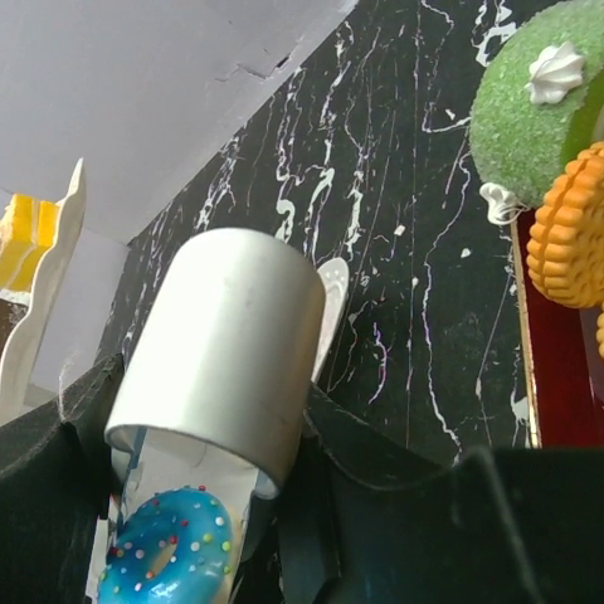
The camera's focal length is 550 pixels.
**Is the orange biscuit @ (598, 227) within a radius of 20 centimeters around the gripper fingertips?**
Yes

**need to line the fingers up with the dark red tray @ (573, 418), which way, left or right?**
Right

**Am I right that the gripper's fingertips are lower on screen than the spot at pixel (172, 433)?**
No

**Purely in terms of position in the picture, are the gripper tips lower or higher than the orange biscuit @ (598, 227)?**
Lower

